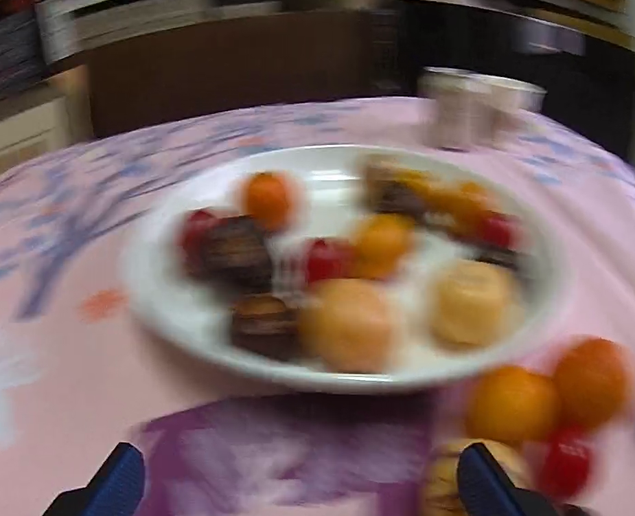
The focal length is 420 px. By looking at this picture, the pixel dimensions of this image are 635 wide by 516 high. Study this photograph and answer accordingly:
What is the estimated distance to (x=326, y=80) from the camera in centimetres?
112.3

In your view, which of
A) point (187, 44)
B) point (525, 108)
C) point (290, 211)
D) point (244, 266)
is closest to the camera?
point (244, 266)

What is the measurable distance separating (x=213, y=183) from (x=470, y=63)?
40.81 inches

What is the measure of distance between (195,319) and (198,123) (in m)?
0.412

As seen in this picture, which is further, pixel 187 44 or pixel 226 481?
pixel 187 44

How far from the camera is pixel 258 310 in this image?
181 mm

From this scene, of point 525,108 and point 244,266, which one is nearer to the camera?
point 244,266

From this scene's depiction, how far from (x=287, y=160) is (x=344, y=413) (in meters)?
0.227

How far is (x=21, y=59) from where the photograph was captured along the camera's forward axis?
0.948 metres

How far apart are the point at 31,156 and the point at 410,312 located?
1177mm

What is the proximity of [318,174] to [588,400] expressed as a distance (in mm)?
263

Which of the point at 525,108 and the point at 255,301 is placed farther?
the point at 525,108

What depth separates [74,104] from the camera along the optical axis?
95.7 cm

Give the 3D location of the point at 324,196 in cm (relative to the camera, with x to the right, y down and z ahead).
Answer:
(0.5, -4.8, 32.8)

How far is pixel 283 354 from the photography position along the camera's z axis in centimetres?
17.4

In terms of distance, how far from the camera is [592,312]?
227mm

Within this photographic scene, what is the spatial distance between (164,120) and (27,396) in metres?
1.034

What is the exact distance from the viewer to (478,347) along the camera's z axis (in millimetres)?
185

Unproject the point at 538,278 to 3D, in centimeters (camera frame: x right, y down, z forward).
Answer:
(12.5, 0.7, 21.6)

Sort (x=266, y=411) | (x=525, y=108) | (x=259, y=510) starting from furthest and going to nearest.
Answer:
1. (x=525, y=108)
2. (x=266, y=411)
3. (x=259, y=510)

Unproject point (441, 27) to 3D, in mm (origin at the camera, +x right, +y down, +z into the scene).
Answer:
(337, -644, 998)

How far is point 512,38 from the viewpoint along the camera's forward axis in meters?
1.020

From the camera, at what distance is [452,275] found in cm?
19.0
